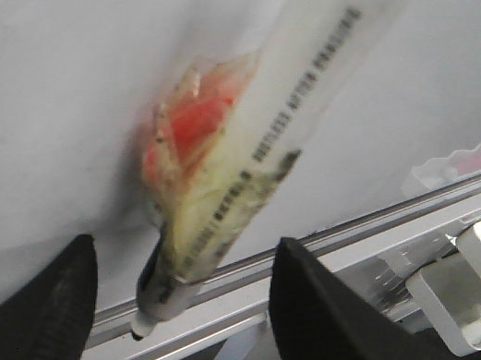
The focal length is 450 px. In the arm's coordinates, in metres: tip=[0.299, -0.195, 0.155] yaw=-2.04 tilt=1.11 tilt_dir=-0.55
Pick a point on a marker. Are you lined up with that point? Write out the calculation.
Marker: at (295, 90)
Going straight down, the gripper lands at: (184, 266)
Error right in the image ≈ 0.004 m
Error up in the image ≈ -0.003 m
Image right, in the arm's axes = (cos(yaw), sin(yaw)) = (cos(-2.04), sin(-2.04)) = (-0.452, -0.892)
Image up, in the arm's axes = (-sin(yaw), cos(yaw)) = (0.892, -0.452)
Move = error right × image right + error up × image up = 0.004 × (-0.452, -0.892) + (-0.003) × (0.892, -0.452) = (-0.004, -0.002) m
Goal = tip + move = (0.299, -0.195) + (-0.004, -0.002) = (0.295, -0.197) m
Distance to move = √((-0.004)² + (-0.002)²) = 0.004 m
Lined up (within 0.02 m)? 0.004 < 0.02, so yes
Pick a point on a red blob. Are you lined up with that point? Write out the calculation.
Red blob: at (195, 125)
Going straight down, the gripper lands at: (184, 266)
Error right in the image ≈ -0.007 m (as if seen from straight overhead; perspective puts the point's pixel right of the landing spot)
Error up in the image ≈ 0.008 m
Image right, in the arm's axes = (cos(yaw), sin(yaw)) = (cos(-2.04), sin(-2.04)) = (-0.452, -0.892)
Image up, in the arm's axes = (-sin(yaw), cos(yaw)) = (0.892, -0.452)
Move = error right × image right + error up × image up = -0.007 × (-0.452, -0.892) + 0.008 × (0.892, -0.452) = (0.010, 0.003) m
Goal = tip + move = (0.299, -0.195) + (0.010, 0.003) = (0.309, -0.192) m
Distance to move = √(0.010² + 0.003²) = 0.010 m
Lined up (within 0.02 m)? 0.010 < 0.02, so yes
